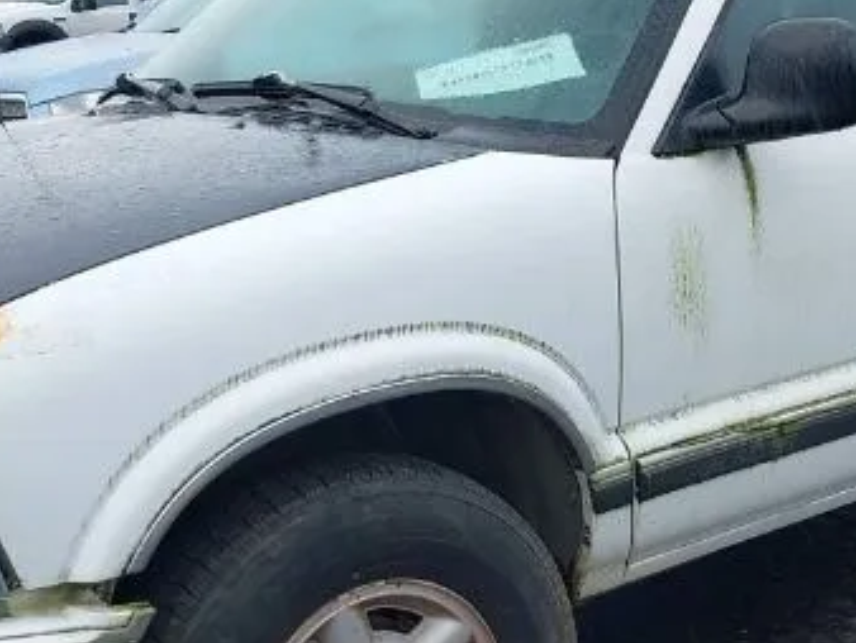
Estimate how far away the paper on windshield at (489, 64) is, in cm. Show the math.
Opposite edges: (416, 89), (579, 53)
True size ≈ 31.8 cm
Size in the image = √((579 - 416)² + (89 - 53)²) = 167 px
Focal length ≈ 1730 px
Depth = focal length × true size / size in the image = 1730 × 31.8 / 167 = 329.4 cm
